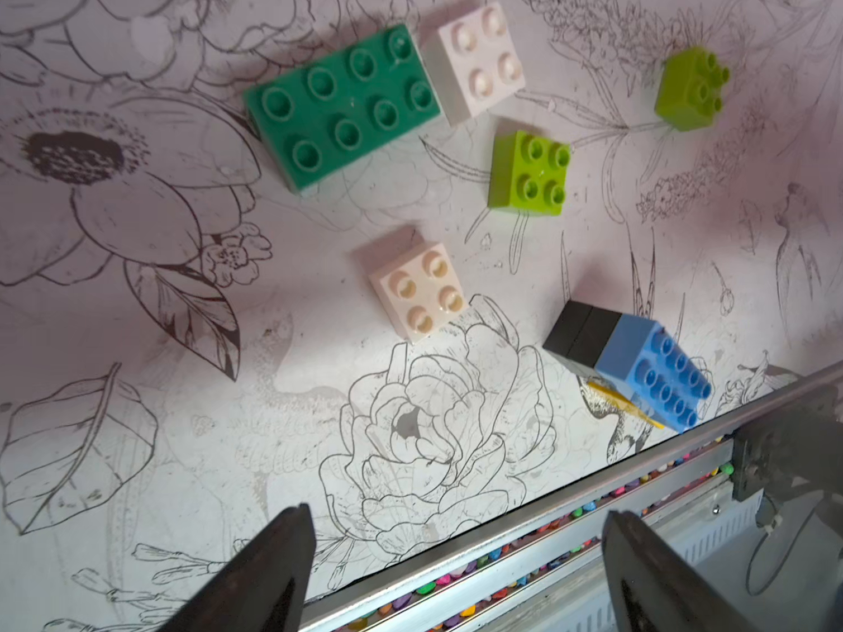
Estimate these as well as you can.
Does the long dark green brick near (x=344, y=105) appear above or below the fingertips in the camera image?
Above.

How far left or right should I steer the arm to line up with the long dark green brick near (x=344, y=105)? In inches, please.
1.6 in left.

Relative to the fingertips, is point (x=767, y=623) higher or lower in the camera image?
Lower.

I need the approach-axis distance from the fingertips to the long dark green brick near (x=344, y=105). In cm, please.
8.8 cm.

